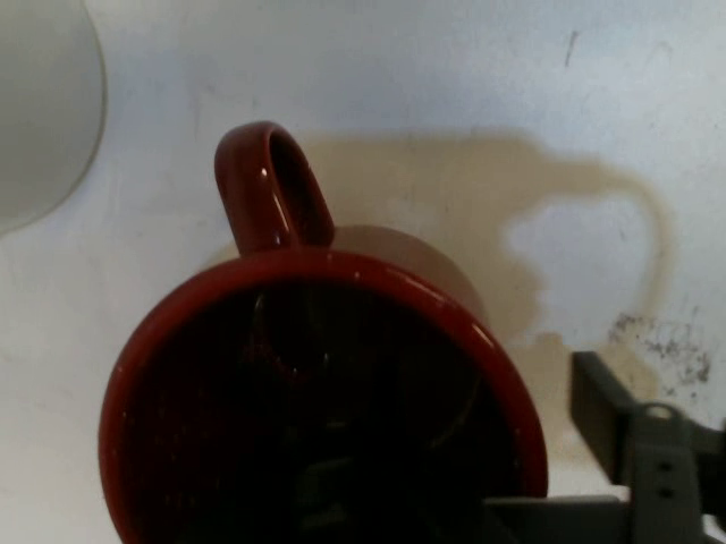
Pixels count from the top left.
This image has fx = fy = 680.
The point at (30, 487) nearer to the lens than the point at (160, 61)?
No
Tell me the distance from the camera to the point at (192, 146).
23.0 cm
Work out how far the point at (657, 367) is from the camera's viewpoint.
22.3 cm
